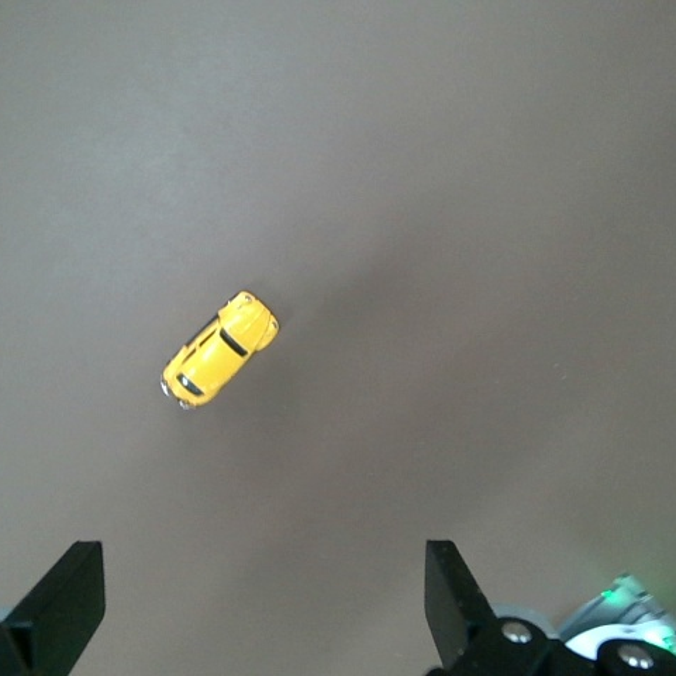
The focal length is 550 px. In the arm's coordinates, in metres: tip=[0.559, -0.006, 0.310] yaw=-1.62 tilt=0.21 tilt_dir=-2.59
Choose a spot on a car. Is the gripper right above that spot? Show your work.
Car: pixel (218, 368)
Going straight down, the gripper lands at: (244, 331)
Offset right in the image ≈ -0.023 m
Offset up in the image ≈ -0.028 m
Image right, in the arm's axes = (cos(yaw), sin(yaw)) = (cos(-1.62), sin(-1.62)) = (-0.049, -0.999)
Image up, in the arm's axes = (-sin(yaw), cos(yaw)) = (0.999, -0.049)
Move = offset right × image right + offset up × image up = -0.023 × (-0.049, -0.999) + (-0.028) × (0.999, -0.049) = (-0.027, 0.024) m
New position = tip + move = (0.559, -0.006) + (-0.027, 0.024) = (0.532, 0.018) m
Distance to move = √((-0.027)² + 0.024²) = 0.036 m
Lined up (within 0.02 m)? 0.036 ≥ 0.02, so no
